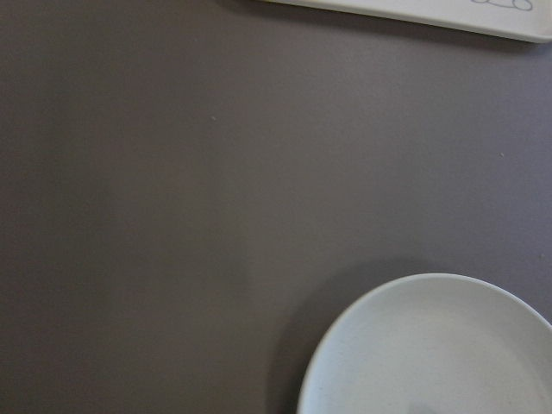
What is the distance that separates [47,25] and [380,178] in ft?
0.87

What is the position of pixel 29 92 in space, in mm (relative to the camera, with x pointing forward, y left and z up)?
(274, 169, 80)

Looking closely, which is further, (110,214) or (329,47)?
(329,47)

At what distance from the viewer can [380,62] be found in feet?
1.04

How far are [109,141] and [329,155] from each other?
6.07 inches

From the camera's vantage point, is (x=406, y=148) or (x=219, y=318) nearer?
(x=219, y=318)

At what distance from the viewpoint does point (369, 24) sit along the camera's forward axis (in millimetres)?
323

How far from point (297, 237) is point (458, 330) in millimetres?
127

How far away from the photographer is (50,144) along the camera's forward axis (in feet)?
0.89

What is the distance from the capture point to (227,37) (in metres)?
0.30

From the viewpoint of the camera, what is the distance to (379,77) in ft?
1.03

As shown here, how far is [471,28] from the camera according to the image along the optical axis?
33.4 centimetres

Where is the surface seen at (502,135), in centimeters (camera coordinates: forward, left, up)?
(31.6, -17.8, 5.8)

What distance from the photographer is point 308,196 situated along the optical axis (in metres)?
0.29

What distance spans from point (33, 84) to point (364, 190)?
0.24 meters

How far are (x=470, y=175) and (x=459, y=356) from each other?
5.21 inches

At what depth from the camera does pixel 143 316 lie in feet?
0.84

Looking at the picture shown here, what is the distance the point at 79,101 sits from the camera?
0.28m

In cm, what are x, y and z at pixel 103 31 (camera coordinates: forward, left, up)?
(29.2, 12.6, 13.0)

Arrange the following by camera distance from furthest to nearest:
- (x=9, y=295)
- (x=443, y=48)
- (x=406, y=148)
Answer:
1. (x=443, y=48)
2. (x=406, y=148)
3. (x=9, y=295)

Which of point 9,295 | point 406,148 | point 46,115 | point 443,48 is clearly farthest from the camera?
point 443,48

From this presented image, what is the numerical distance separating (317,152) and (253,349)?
144mm
